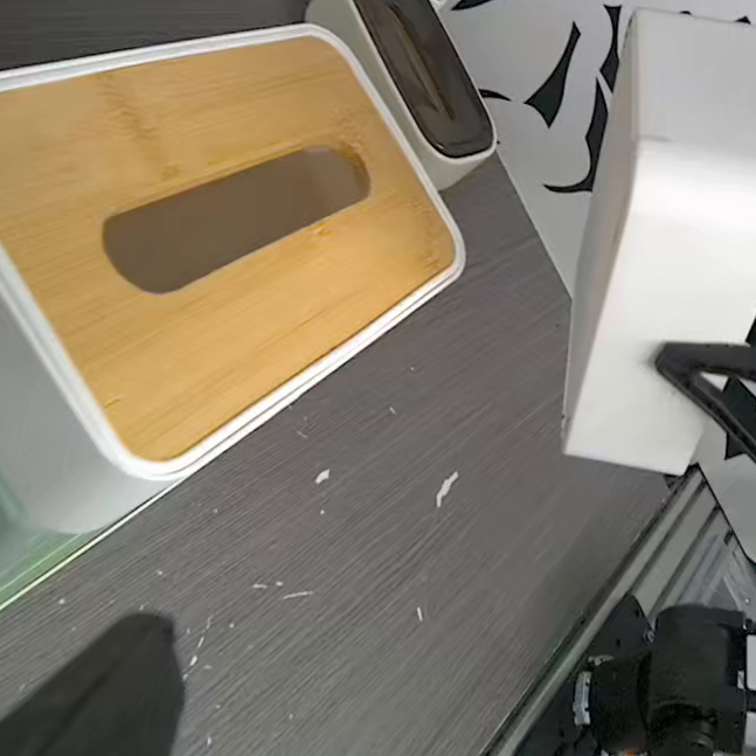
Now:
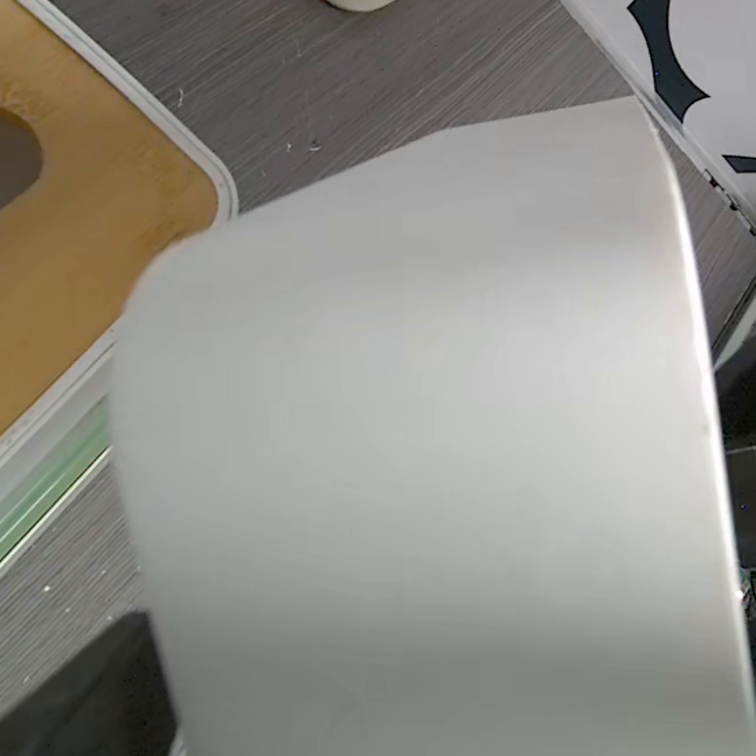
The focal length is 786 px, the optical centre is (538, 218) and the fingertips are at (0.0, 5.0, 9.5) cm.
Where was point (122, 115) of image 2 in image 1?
[408, 177]
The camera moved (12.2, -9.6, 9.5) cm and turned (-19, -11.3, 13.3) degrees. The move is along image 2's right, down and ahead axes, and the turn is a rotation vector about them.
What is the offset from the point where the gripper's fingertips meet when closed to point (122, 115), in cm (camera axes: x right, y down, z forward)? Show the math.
Match in image 1: (408, 177)
Lens distortion: small
Without the rotation = (408, 177) rotated by (19, 11.3, -13.3) degrees = (523, -79)
Parallax in x = 523 - 122 = 401 px
Pixels from centre = 523 - 538 = -15 px
Depth = (focal length * move right - pixels from centre * move ahead) / parallax = (786 * 12.2 - (-15) * 9.5) / 401 = (9589.2 - (-142.5)) / 401 = 9731.7 / 401 = 24.3 cm
Right of the camera: about -12.9 cm
Down from the camera: about -3.0 cm
From the fingertips = (right, down, depth) - fingertips = (-12.9, -3.0, 24.3) - (0.0, 5.0, 9.5) = (-12.9, -8.0, 14.8) cm
Between the fingers? no
